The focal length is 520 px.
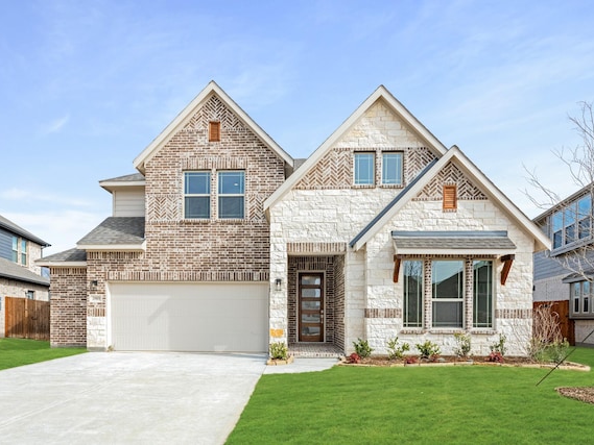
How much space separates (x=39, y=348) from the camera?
61.7ft

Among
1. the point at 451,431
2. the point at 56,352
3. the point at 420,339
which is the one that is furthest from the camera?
the point at 56,352

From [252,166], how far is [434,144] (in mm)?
5954

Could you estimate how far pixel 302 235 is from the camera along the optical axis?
50.7 feet

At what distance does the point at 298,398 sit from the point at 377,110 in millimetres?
10057

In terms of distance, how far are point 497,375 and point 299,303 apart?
27.8 ft

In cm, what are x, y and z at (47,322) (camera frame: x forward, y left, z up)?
(2259, 1076, -432)

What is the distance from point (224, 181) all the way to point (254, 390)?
29.5ft

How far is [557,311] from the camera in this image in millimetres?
21837

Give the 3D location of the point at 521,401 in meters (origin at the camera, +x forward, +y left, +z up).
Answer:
(8.44, -3.63, -2.90)

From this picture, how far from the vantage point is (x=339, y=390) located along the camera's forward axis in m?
9.68

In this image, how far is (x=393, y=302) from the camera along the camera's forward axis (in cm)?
1426

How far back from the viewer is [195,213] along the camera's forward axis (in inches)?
693

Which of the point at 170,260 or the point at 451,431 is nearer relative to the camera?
the point at 451,431

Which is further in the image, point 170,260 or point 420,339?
point 170,260

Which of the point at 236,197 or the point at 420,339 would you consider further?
the point at 236,197

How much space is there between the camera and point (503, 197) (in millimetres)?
14308

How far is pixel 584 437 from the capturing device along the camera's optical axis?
254 inches

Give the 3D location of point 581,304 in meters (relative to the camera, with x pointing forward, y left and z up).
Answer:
(22.72, -12.43, -3.59)

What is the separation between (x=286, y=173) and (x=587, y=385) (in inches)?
456

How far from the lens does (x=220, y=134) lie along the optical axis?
1761 centimetres

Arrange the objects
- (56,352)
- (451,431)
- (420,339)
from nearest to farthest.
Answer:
(451,431) → (420,339) → (56,352)

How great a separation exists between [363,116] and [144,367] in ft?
31.6
